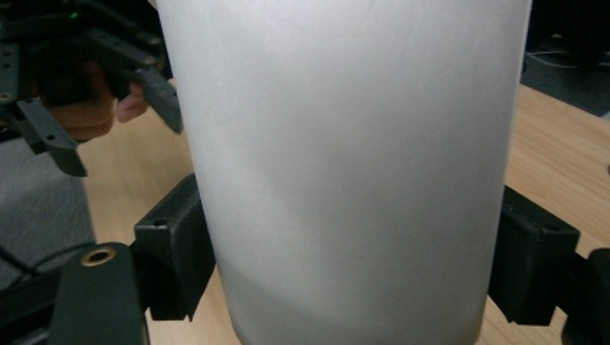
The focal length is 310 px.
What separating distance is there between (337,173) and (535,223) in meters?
0.05

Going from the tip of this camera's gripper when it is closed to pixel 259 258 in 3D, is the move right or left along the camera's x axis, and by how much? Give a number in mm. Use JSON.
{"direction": "left", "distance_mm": 18}

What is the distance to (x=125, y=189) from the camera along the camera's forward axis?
365 millimetres

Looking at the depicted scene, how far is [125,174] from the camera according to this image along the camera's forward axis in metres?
0.38

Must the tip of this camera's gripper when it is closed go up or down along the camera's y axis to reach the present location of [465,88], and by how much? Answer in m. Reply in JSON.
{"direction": "up", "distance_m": 0.019}

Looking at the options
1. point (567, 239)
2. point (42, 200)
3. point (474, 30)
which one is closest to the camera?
point (474, 30)

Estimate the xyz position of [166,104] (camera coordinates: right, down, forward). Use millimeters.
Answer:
(-80, -40, 181)

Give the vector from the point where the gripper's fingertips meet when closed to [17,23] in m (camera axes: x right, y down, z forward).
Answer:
(-0.171, -0.091, 0.064)

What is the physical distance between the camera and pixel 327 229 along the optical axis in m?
0.05

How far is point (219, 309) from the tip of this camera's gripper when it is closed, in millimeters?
207

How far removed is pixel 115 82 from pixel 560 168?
456 millimetres

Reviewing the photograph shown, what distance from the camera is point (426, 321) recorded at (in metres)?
0.06

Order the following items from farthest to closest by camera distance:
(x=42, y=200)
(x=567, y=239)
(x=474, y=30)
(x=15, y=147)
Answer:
(x=15, y=147)
(x=42, y=200)
(x=567, y=239)
(x=474, y=30)

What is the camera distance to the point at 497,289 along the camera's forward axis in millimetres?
77

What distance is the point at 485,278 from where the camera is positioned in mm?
69

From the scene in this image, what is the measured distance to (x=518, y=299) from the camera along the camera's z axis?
0.231ft

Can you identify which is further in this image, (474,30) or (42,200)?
(42,200)

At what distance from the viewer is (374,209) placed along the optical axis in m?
0.05

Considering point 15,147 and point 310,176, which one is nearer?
point 310,176

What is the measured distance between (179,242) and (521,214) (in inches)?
3.01

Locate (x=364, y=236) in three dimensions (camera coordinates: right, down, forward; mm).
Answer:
(10, 11, 54)

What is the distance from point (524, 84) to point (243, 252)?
1.92m

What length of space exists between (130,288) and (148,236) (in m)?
0.01

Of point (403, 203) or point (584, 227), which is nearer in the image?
point (403, 203)

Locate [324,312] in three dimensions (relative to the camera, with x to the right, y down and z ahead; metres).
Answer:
(0.004, 0.028, 0.061)

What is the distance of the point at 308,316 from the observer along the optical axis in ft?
0.21

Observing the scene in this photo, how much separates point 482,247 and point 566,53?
223.4 centimetres
